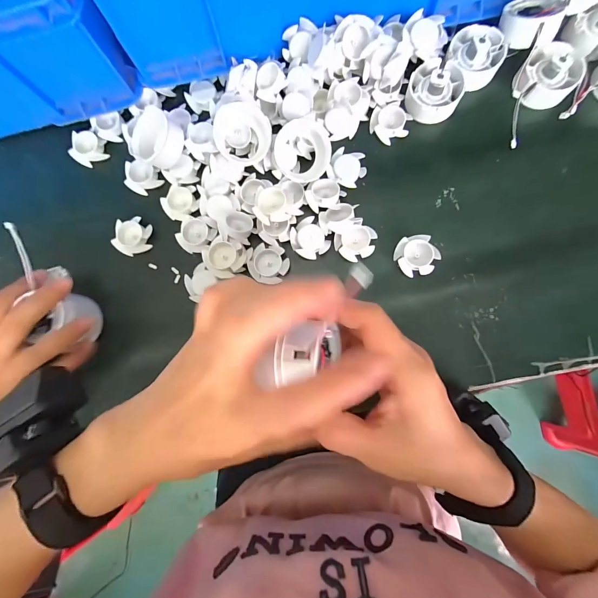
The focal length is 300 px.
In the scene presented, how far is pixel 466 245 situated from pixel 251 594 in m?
0.330

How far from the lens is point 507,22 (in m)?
0.303

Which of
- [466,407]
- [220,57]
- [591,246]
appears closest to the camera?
[466,407]

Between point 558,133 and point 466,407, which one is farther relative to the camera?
point 558,133

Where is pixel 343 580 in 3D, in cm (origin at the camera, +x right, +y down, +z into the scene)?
(2.8, 17.9, 19.2)

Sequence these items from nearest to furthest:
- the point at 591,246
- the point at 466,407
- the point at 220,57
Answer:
the point at 466,407 < the point at 591,246 < the point at 220,57

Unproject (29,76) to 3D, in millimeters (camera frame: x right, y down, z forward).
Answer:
(-263, -217, 295)

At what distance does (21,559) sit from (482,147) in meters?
0.519

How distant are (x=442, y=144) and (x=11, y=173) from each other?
0.511 metres

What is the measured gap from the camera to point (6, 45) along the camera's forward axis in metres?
0.264

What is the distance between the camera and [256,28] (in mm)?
301

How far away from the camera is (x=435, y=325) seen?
0.299 m

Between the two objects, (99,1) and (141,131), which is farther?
(141,131)

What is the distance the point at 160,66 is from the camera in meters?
0.312

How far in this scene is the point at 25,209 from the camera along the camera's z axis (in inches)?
14.82

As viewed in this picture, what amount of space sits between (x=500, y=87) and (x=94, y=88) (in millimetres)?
435

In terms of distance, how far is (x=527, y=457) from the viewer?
41.37 inches

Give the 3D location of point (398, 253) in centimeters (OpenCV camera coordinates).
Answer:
(9.9, -4.6, 30.2)

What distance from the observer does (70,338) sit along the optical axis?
27.4 cm

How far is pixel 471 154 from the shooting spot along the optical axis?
32.4cm

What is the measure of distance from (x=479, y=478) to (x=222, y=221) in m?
0.288

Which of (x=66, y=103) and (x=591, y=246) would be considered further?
(x=66, y=103)

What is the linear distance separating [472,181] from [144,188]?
0.355 metres
